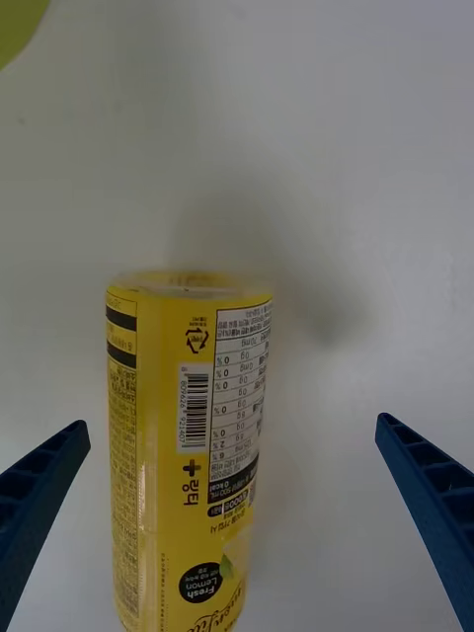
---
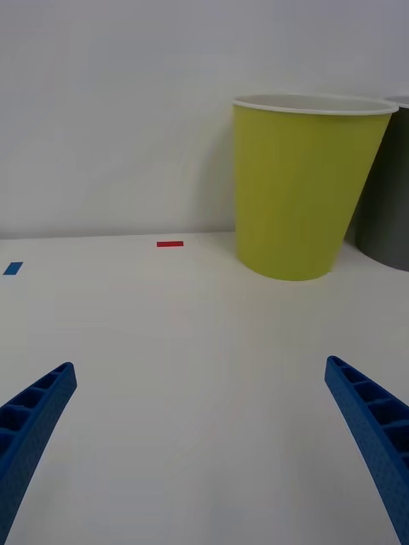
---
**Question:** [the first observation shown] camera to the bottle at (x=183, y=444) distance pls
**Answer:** 133 millimeters.

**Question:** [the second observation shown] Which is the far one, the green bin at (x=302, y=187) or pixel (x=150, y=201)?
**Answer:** Pixel (x=150, y=201).

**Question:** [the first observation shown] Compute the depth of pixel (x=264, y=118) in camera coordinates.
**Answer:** 164 millimeters.

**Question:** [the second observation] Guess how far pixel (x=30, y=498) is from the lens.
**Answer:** 237 millimeters.

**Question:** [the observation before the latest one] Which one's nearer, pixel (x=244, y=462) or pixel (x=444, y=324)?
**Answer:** Pixel (x=244, y=462).

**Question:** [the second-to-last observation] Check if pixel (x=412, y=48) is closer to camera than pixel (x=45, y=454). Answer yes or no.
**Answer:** No.

